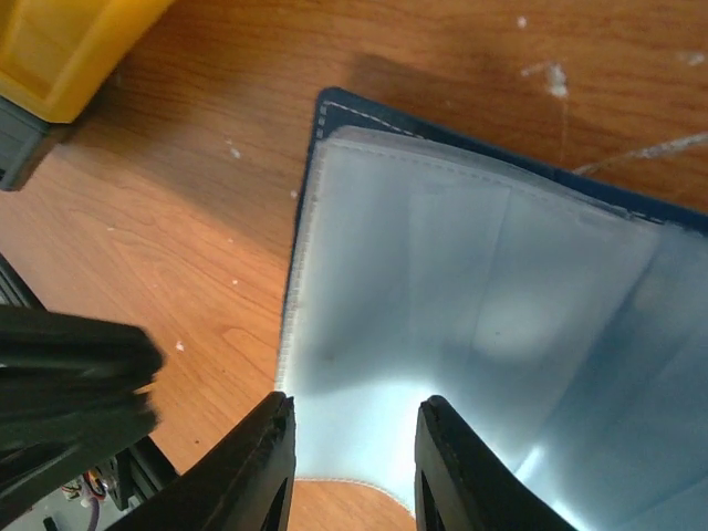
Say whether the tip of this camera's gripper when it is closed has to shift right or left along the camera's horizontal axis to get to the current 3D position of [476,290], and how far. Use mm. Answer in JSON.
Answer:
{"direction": "right", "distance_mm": 24}

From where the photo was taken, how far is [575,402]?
0.083 m

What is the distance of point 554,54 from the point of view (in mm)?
80

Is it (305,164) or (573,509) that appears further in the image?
(305,164)

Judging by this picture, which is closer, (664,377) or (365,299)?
(664,377)

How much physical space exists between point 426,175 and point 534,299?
32mm

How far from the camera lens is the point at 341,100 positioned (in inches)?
4.38

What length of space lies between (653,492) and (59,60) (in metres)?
0.193

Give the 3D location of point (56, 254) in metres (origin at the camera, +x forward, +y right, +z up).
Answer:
(0.333, -0.231, 0.007)

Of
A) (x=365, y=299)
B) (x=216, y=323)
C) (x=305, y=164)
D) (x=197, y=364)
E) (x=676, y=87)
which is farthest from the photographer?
(x=197, y=364)

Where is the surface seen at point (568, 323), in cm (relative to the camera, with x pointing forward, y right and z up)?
(8.1, 4.0, -1.1)

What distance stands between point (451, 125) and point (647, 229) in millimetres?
45

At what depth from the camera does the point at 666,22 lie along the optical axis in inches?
2.71

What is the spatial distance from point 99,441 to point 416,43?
109mm

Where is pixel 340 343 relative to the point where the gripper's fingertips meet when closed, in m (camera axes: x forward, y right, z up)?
(0.006, -0.005, 0.014)

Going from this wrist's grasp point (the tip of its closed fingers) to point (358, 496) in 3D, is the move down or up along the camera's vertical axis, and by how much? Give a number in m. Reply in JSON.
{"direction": "down", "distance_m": 0.049}

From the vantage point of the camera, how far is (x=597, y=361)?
0.079m

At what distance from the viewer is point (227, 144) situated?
0.154 metres

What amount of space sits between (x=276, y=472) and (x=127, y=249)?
19.5 cm

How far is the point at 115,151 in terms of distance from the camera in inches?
8.54

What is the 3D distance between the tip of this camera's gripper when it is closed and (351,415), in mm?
18

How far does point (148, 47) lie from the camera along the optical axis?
17.3 cm

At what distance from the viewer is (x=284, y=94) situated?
0.422 feet

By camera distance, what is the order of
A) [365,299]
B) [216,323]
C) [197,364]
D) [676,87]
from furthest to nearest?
1. [197,364]
2. [216,323]
3. [365,299]
4. [676,87]

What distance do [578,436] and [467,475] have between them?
0.037m

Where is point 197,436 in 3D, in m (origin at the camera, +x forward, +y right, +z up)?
(0.232, -0.084, -0.093)

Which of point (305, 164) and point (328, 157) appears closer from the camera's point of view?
point (328, 157)
